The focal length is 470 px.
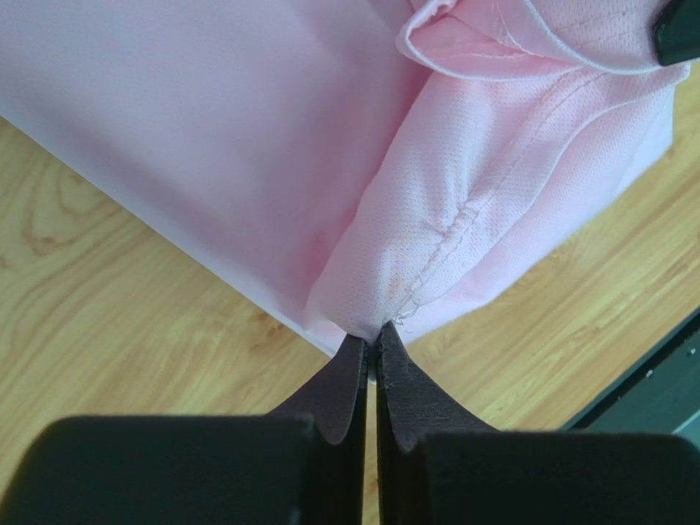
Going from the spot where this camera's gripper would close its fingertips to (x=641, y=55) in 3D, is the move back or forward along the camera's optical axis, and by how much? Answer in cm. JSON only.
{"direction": "back", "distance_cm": 1.8}

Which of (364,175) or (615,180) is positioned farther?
(364,175)

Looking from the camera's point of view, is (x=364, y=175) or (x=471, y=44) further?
(x=364, y=175)

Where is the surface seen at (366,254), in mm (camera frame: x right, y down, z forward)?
(5, -2, 133)

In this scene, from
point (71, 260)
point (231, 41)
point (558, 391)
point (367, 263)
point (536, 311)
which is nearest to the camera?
point (367, 263)

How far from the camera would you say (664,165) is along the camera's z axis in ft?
0.859

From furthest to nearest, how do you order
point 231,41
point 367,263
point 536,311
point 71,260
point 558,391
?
1. point 558,391
2. point 536,311
3. point 71,260
4. point 231,41
5. point 367,263

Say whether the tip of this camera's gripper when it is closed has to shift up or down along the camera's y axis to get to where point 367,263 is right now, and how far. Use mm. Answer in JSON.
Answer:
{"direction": "up", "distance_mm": 20}

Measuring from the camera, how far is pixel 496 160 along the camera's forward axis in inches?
5.47

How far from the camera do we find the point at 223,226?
19.5 cm

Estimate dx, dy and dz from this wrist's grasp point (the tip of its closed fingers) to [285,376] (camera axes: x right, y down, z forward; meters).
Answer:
(-0.042, 0.041, 0.106)

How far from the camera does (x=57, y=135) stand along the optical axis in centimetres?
16.4

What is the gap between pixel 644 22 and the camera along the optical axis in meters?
0.128

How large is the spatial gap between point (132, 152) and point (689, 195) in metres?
0.308

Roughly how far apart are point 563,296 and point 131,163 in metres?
0.251

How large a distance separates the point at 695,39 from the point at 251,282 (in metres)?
0.176

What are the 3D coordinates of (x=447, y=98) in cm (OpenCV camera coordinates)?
(2.8, -4.7, 13.4)

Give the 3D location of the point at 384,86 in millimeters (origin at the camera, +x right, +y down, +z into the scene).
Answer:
(13, -67, 180)

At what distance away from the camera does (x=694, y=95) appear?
0.793ft

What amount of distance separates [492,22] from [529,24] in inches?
0.41

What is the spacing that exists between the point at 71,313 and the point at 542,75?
0.197 meters

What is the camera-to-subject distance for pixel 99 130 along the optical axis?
165 mm

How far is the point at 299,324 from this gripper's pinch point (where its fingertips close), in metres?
0.082

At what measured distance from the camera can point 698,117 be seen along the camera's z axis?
25.0 centimetres

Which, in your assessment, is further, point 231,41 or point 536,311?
point 536,311

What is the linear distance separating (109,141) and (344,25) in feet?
0.302

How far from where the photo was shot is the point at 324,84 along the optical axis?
0.583ft
